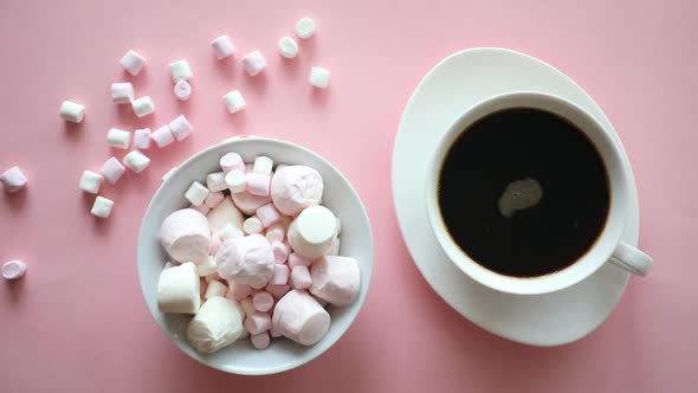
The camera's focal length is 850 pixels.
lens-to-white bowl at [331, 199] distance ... 45.0 centimetres
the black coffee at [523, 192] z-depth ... 44.9 centimetres
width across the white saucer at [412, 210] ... 12.8 centimetres
